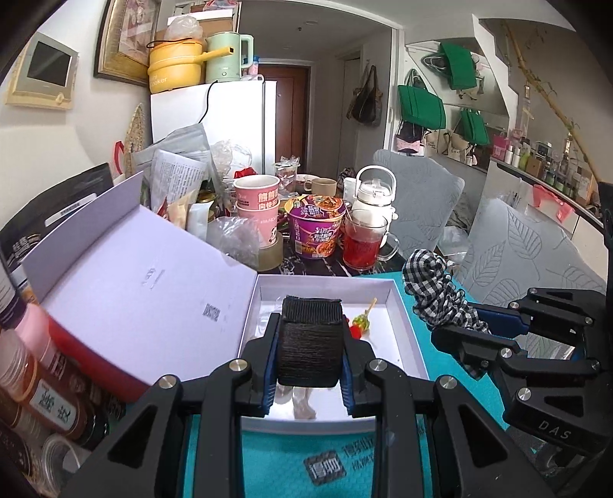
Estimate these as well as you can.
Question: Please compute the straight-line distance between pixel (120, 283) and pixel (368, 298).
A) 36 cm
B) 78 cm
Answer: A

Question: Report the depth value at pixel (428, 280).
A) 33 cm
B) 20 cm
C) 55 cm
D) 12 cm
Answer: D

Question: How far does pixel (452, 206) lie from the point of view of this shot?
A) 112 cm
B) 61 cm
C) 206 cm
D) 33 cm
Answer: B

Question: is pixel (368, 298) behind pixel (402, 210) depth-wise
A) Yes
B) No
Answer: B

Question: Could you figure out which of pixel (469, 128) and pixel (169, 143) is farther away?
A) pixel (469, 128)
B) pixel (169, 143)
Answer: A

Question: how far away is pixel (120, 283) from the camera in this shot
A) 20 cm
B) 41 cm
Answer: A

